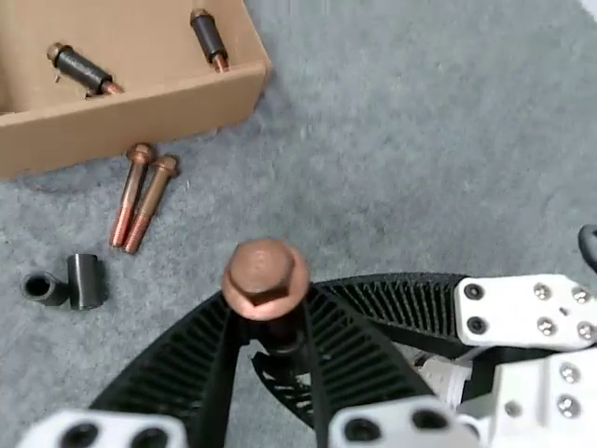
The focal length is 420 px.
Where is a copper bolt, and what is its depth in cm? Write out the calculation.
Position in the image: (266, 278)
Opposite edges: (244, 316), (287, 244)
Size in the image = sqrt((287 - 244)^2 + (316 - 244)^2) = 84 px
Physical size: about 2.2 cm
Distance = focal length * physical size / size in the image = 420 * 2.2 / 84 = 11.0 cm
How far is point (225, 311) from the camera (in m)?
0.115
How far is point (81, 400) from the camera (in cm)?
25.2
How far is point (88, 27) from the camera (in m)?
0.337
